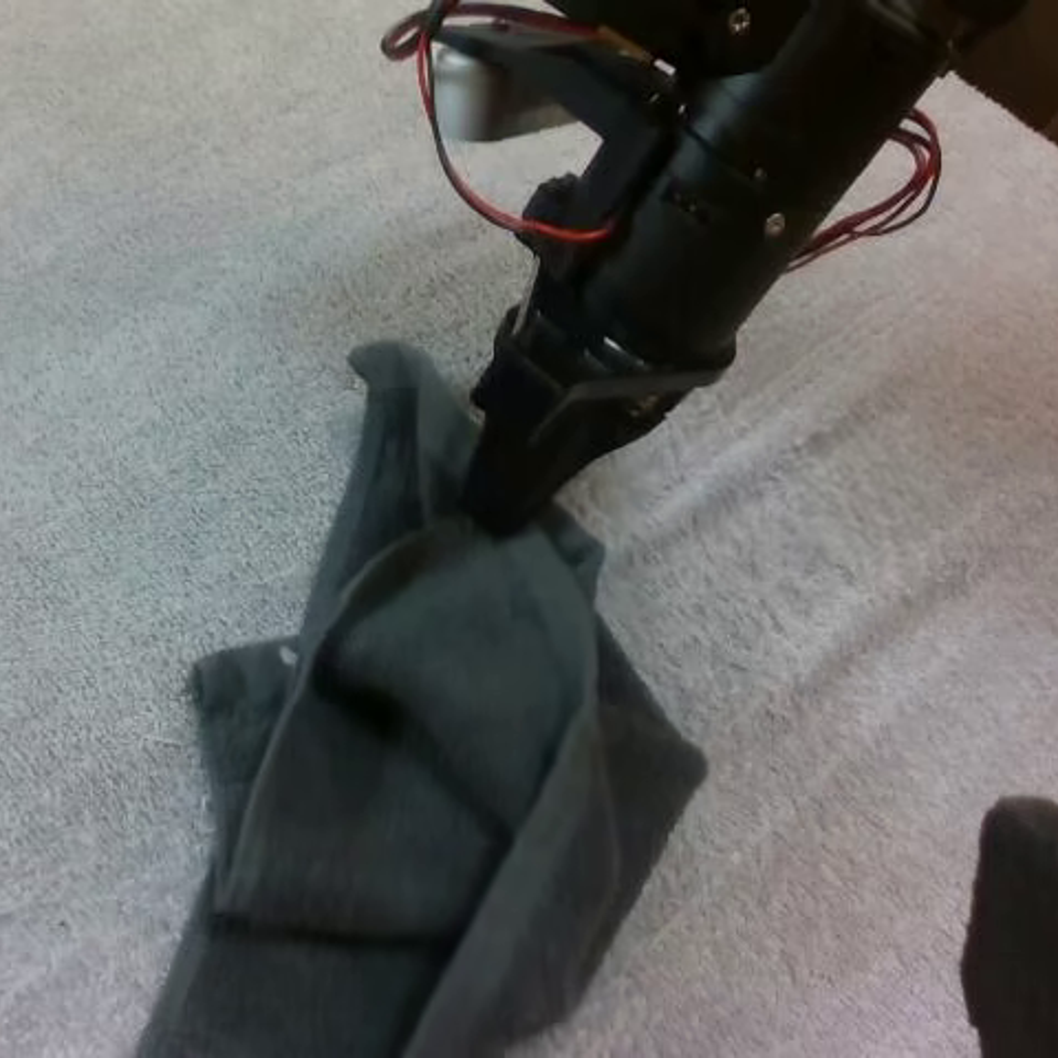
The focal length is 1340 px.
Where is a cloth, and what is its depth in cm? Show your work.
Position in the image: (455, 783)
Endpoints: (200, 664), (643, 882)
Size in the image = √((643 - 200)² + (882 - 664)²) = 494 px
Real size ≈ 15.2 cm
Depth = focal length · real size / size in the image = 1340 · 15.2 / 494 = 41.2 cm
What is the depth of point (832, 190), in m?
0.329
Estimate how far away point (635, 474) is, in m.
0.493
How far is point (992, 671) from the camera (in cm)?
46.8
